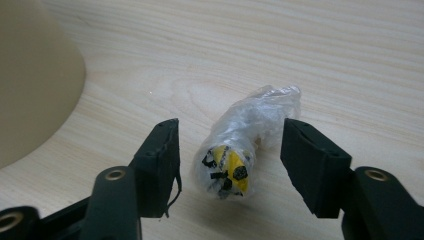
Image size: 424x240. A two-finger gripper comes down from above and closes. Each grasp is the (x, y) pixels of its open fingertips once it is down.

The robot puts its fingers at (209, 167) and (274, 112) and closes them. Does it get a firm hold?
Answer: No

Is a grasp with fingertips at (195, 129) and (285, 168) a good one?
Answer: Yes

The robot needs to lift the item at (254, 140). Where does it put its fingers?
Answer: [[206, 117], [285, 162]]

